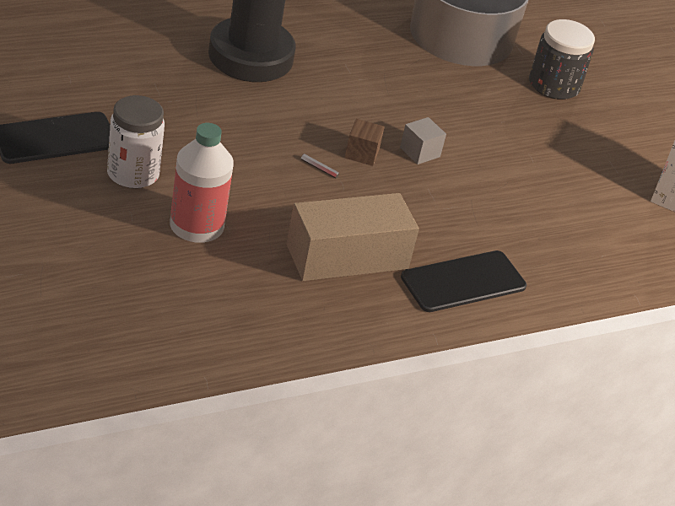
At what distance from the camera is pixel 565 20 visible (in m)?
2.21

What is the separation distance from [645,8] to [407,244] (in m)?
0.84

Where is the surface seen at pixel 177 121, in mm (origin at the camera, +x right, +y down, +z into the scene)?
(-220, -180, 2032)

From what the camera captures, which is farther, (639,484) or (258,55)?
(258,55)

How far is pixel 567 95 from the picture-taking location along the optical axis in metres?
2.21

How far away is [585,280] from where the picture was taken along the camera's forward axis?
1.92 m

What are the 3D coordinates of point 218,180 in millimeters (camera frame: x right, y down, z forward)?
(-145, -88, 1797)

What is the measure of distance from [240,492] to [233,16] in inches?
32.26

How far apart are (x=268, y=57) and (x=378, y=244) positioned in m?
0.42

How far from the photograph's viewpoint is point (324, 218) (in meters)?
1.82

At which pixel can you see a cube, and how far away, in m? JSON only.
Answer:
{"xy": [423, 140], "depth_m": 2.022}

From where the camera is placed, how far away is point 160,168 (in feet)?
6.41

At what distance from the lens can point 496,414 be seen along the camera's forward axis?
162.5 cm

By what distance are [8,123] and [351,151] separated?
0.46 m

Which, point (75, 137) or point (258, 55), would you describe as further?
point (258, 55)

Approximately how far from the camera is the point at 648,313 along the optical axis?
5.366 feet

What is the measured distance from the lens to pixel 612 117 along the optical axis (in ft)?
7.25

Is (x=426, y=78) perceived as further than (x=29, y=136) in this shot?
Yes
